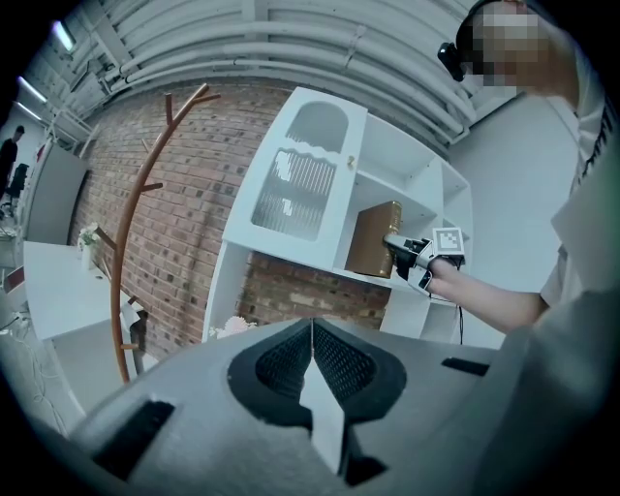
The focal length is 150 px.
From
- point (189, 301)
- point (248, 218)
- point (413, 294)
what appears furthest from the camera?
point (189, 301)

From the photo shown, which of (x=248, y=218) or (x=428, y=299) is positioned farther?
(x=428, y=299)

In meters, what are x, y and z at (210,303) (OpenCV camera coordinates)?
(-0.267, 0.151, 0.337)

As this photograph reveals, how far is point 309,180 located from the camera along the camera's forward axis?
38.6cm

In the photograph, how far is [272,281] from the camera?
26.07 inches

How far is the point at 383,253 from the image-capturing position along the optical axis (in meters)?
0.360

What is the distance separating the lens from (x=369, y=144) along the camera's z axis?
593 millimetres

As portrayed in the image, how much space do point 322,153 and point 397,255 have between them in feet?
1.168

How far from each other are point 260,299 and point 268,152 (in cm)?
60.2

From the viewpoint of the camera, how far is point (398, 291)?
59.7 centimetres

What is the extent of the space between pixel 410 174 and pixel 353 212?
426 mm

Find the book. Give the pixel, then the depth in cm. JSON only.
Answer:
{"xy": [373, 239], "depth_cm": 40.4}

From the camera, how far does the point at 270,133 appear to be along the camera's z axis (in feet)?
1.223

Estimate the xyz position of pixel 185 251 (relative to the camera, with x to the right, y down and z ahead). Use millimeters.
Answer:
(-626, 18, 608)

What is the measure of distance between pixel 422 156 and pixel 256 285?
1008 millimetres

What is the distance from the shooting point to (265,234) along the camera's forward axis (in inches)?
13.96

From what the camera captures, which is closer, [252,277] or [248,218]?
[248,218]

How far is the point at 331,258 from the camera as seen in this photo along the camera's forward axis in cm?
37.2
